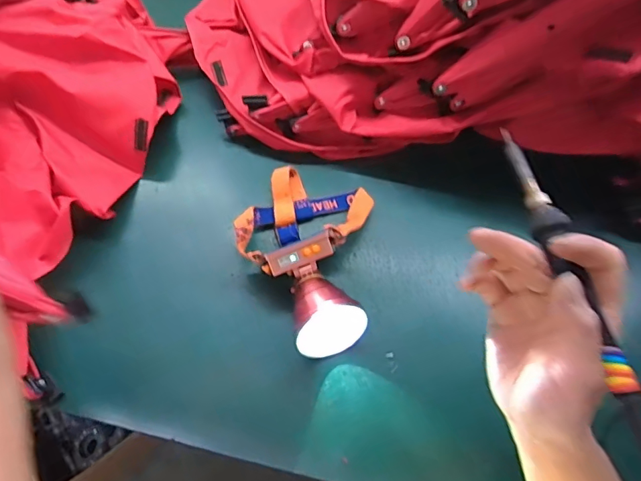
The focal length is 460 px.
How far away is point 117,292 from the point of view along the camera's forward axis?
53.1 cm

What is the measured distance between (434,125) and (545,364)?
35.3cm

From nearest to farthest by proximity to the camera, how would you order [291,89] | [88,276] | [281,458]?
[281,458]
[88,276]
[291,89]

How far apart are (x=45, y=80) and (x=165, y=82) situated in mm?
155

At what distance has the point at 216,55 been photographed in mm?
652

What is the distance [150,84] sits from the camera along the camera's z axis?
58.6 cm

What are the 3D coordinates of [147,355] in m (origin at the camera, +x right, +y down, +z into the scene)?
(-0.191, 0.127, 0.497)

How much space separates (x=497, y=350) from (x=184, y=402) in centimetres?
32.1

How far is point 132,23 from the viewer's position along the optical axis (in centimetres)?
67.1

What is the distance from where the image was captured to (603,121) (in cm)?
54.1

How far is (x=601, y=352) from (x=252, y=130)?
0.47 meters

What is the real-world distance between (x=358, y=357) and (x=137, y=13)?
594 mm

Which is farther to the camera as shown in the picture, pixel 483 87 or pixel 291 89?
pixel 291 89

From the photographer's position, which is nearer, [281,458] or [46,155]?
[281,458]

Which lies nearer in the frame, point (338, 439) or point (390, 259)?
point (338, 439)

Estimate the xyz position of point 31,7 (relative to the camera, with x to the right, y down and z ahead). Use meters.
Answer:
(-0.367, -0.296, 0.560)

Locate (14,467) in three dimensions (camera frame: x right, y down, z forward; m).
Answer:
(-0.223, 0.165, 0.321)

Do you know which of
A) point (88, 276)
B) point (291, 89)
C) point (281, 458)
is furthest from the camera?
point (291, 89)

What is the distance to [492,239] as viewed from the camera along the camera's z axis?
29.3 centimetres

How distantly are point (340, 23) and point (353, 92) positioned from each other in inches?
3.25

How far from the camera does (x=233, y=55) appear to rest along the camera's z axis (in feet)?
2.15

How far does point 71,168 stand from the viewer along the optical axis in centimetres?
56.4

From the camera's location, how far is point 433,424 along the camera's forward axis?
0.50 m
